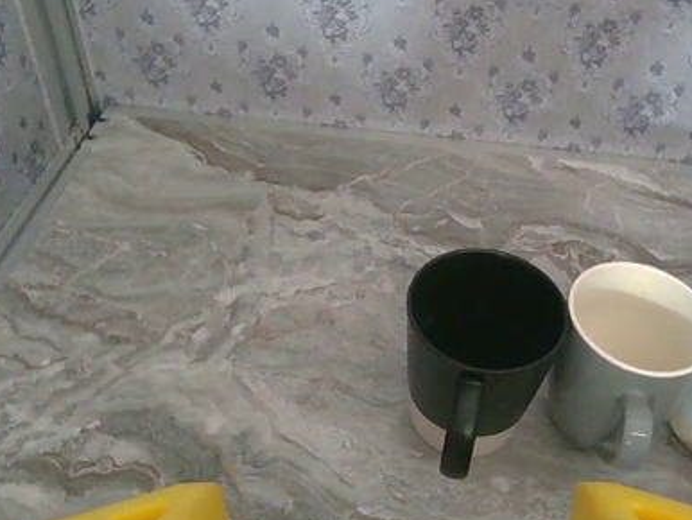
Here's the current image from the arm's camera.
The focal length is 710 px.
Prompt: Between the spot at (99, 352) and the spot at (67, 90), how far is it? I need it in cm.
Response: Close to 32.3 cm.

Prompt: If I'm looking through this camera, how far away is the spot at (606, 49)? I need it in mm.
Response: That's 607 mm.

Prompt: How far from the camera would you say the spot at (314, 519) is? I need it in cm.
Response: It's 39.6 cm away.

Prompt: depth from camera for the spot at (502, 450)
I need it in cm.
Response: 42.7 cm.

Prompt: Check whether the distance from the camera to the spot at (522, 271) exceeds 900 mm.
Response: Nope.

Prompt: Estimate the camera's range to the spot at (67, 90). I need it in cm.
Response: The spot at (67, 90) sits about 68.7 cm away.

